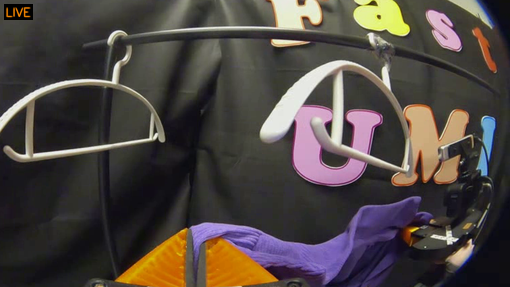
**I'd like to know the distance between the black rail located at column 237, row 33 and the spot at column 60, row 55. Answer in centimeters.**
It's about 38.0cm.

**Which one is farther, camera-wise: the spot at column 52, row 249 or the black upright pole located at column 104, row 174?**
That's the spot at column 52, row 249.

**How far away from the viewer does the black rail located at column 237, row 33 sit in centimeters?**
The depth is 22.2cm.

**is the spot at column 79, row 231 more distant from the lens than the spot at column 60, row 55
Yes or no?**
yes

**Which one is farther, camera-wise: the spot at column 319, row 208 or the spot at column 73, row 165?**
It's the spot at column 319, row 208.

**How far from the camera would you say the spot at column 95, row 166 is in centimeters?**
Depth: 41.5cm.

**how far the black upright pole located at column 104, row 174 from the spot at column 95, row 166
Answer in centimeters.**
~24.7cm

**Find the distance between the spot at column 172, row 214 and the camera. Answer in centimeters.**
About 69.0cm.

